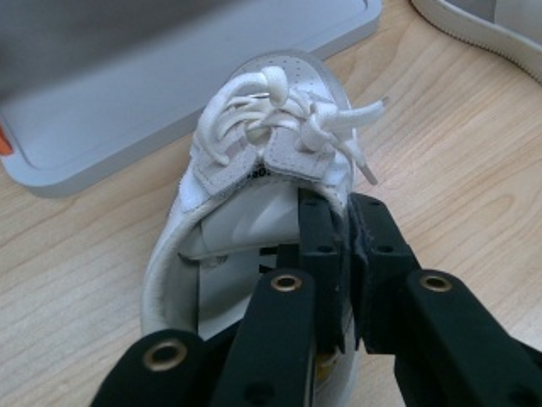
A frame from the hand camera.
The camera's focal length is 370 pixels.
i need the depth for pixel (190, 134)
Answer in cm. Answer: 20.9 cm
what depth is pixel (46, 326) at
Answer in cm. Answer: 16.6 cm
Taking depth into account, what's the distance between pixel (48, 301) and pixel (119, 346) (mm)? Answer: 40 mm
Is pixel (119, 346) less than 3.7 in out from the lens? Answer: no
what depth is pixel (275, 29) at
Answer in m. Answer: 0.234 m
